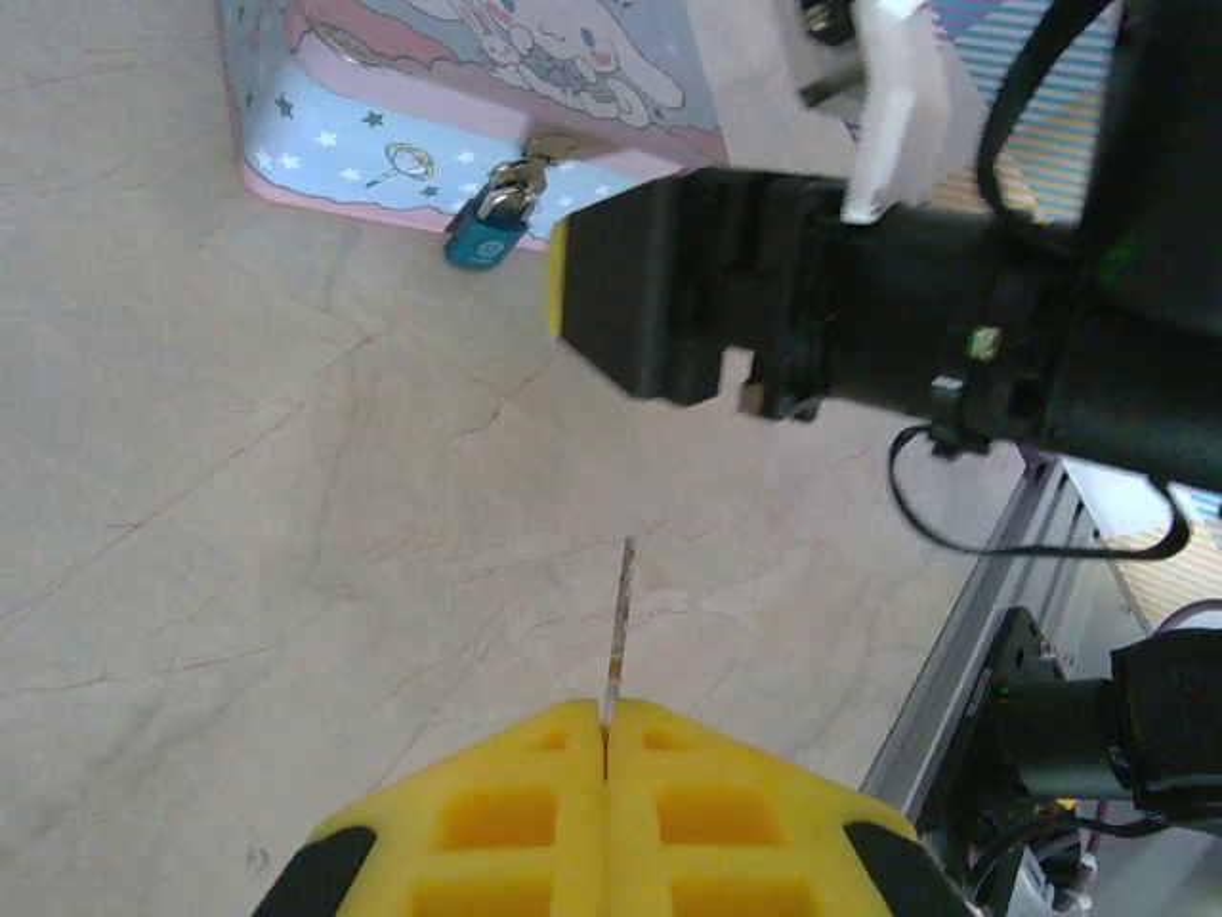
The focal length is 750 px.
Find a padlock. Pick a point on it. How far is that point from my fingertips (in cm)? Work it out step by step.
Where the fingertips would meet: pixel (606, 745), depth ≈ 9.3 cm
Padlock: pixel (485, 230), depth ≈ 27.7 cm
Forward = object depth - fingertip depth = 27.7 - 9.3 = 18.4 cm
Right of the fingertips ≈ -4.3 cm
Down from the fingertips ≈ -12.0 cm
Straight-line distance = √(forward² + right² + down²) = √(18.4² + (-4.3)² + (-12.0)²) = 22.4 cm
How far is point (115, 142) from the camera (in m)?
0.228
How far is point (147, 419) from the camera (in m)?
0.210
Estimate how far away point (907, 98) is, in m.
0.182
